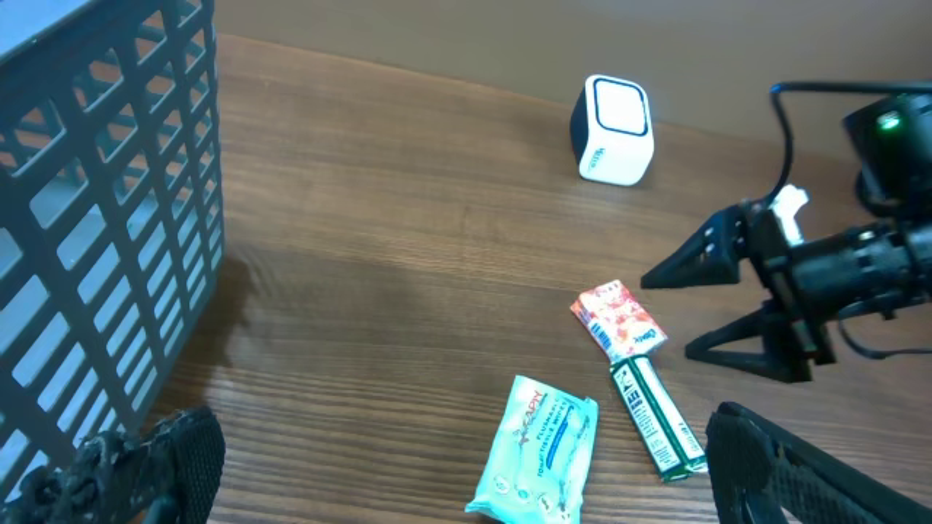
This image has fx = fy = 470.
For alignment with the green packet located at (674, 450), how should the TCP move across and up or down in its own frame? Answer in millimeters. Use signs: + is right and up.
157, -211
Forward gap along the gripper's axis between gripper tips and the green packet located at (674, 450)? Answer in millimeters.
186
